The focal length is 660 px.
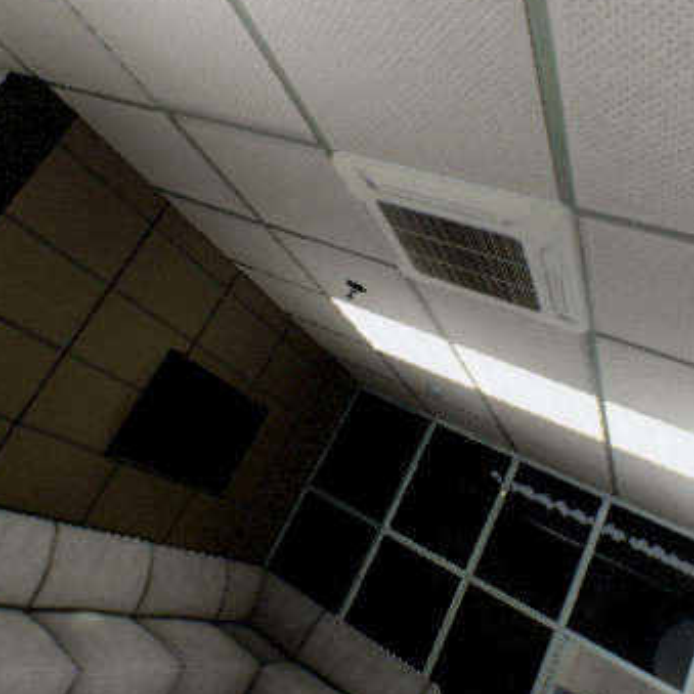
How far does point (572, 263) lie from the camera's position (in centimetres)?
235

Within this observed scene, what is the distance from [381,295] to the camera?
4055 millimetres

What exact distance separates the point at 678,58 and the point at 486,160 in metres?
0.79

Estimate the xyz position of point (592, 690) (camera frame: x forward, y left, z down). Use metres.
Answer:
(11.05, -3.95, 5.38)

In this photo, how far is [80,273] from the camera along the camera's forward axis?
4225 mm

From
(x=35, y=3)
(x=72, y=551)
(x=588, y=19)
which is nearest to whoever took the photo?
(x=588, y=19)

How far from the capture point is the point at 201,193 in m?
3.97

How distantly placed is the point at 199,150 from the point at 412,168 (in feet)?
4.72

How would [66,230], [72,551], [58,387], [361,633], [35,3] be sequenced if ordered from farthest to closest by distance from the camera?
[361,633] > [72,551] > [58,387] > [66,230] > [35,3]

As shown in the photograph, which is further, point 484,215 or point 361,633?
point 361,633

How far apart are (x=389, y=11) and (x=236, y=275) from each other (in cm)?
393

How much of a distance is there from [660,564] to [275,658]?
142 inches

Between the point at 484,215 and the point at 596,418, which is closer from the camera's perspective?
the point at 484,215

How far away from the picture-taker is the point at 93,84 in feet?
10.5

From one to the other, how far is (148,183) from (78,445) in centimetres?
187

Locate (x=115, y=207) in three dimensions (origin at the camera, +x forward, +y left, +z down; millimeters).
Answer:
(4240, 1487, -925)

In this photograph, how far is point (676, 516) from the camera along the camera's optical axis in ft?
18.8

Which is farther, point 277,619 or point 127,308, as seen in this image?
point 277,619

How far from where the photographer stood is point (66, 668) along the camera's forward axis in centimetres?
417

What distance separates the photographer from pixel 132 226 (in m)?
4.39

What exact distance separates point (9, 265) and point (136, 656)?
274 cm

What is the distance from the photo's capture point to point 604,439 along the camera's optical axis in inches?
181

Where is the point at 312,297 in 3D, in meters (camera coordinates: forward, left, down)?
(5.04, 0.26, -0.41)
